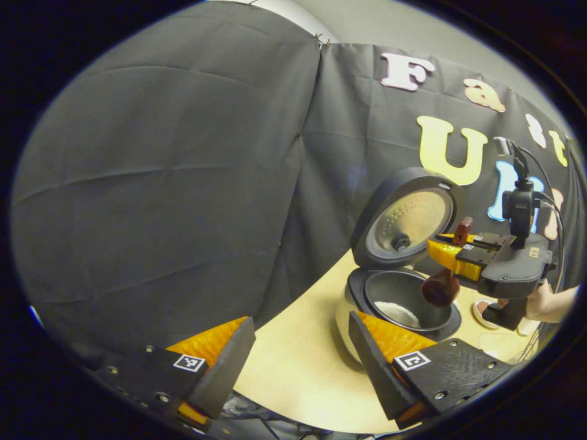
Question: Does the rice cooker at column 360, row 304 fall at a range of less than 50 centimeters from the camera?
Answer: Yes.

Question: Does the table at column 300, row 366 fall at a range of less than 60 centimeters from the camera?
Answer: Yes.

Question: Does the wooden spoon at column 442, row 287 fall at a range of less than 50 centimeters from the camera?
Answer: Yes.

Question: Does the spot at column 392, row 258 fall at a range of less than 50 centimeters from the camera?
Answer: Yes.

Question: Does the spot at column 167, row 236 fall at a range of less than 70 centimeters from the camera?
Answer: Yes.

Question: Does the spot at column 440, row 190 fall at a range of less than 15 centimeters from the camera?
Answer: No.

